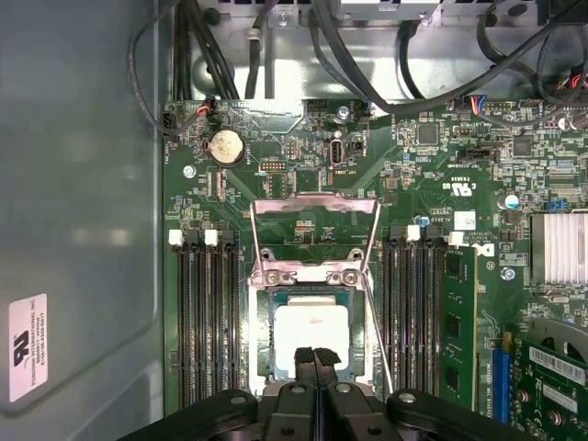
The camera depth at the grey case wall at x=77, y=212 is 14.2 cm.
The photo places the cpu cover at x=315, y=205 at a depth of 21.3 cm.
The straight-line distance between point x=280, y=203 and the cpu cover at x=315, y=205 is 2.0 cm.
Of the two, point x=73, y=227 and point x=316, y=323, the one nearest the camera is point x=73, y=227.
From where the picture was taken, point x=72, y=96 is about 13.8 cm away.
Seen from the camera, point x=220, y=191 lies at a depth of 22.4 cm.
